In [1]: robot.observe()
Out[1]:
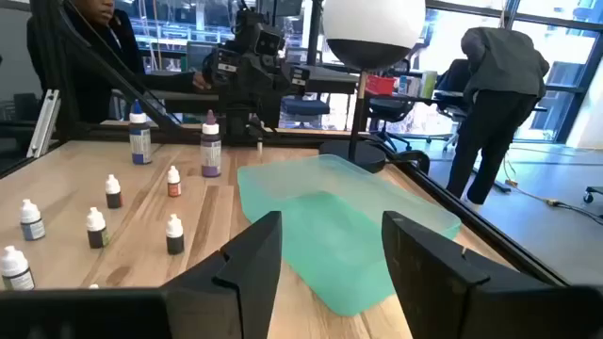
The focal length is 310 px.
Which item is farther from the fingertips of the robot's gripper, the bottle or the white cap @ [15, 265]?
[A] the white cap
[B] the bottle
B
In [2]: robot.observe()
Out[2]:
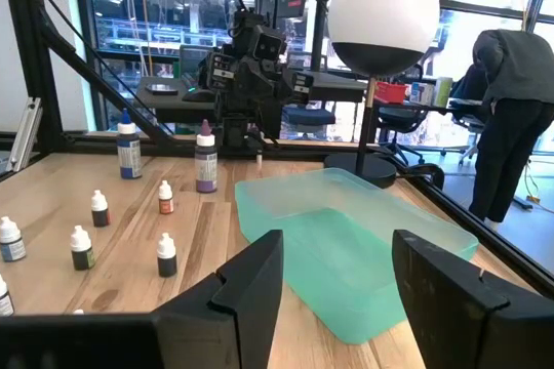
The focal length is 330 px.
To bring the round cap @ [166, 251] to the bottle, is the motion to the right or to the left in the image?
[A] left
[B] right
A
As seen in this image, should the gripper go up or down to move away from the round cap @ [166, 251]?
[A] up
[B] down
A
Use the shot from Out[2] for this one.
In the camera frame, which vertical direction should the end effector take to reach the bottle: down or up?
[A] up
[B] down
B
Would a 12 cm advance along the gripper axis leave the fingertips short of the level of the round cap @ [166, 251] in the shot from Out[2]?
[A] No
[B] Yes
B
